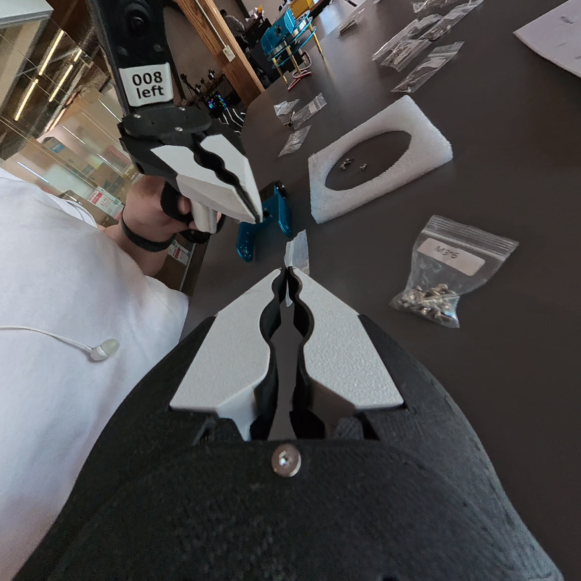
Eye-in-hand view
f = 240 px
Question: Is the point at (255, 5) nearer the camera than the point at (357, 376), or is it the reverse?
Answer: The point at (357, 376) is closer.

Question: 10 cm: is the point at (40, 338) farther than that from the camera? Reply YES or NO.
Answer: YES

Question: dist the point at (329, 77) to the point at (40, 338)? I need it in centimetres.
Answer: Straight line: 57.2 cm.

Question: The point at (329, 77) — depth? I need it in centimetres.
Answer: It's 45.3 cm away.

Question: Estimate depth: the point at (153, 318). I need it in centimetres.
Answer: 25.8 cm from the camera.

